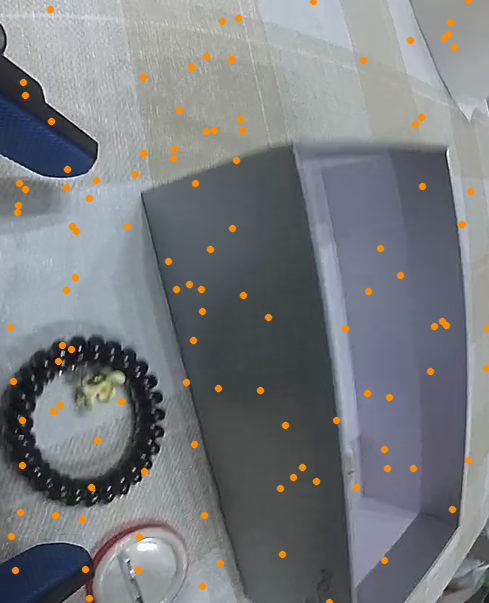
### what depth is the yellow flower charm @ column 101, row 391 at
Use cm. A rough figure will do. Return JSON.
{"result_cm": 13}

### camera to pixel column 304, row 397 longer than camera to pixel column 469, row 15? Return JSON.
{"result": false}

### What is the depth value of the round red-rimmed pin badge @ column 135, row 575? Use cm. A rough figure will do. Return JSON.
{"result_cm": 14}

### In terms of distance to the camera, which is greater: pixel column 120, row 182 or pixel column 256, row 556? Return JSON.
{"result": "pixel column 256, row 556"}

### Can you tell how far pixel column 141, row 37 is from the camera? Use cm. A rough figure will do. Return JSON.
{"result_cm": 14}

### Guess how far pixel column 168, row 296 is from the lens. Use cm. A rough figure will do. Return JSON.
{"result_cm": 15}

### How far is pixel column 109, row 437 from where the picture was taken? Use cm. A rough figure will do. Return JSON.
{"result_cm": 13}

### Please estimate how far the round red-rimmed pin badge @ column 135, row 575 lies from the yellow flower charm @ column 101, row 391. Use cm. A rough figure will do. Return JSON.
{"result_cm": 7}

